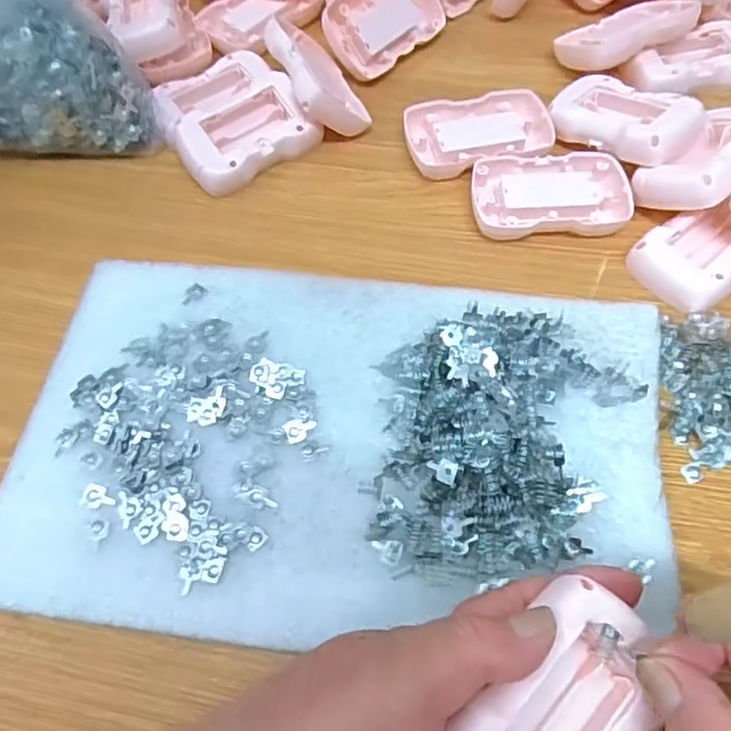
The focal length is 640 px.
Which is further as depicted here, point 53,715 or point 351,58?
point 351,58

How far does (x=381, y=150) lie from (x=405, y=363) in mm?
171

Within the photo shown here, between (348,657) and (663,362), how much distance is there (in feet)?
0.740

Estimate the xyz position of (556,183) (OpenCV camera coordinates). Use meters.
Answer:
(0.112, -0.107, 0.375)

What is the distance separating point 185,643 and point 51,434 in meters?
0.120

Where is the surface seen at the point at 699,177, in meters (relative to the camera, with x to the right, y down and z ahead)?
(0.180, -0.101, 0.344)

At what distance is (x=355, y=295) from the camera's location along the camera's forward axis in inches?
13.72

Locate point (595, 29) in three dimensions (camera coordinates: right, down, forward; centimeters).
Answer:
(15.9, -23.2, 44.1)

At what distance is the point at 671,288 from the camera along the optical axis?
13.47 inches

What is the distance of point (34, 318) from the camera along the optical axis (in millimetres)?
358

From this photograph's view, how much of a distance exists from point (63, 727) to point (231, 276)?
224 mm

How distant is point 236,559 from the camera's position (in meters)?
0.279

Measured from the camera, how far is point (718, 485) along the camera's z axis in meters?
0.302

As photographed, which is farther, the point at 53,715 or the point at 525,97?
the point at 525,97

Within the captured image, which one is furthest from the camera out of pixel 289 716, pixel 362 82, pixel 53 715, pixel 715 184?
pixel 362 82

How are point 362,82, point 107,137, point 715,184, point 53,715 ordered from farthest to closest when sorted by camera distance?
point 362,82 → point 107,137 → point 715,184 → point 53,715

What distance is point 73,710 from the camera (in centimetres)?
26.5

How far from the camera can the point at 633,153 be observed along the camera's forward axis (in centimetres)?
37.0

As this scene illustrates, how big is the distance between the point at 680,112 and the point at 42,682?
438 mm

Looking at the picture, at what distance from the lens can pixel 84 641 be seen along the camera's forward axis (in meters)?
0.274

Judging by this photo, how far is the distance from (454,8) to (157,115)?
0.236 meters

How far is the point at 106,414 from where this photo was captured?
31.4 centimetres

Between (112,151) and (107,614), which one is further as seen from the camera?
(112,151)
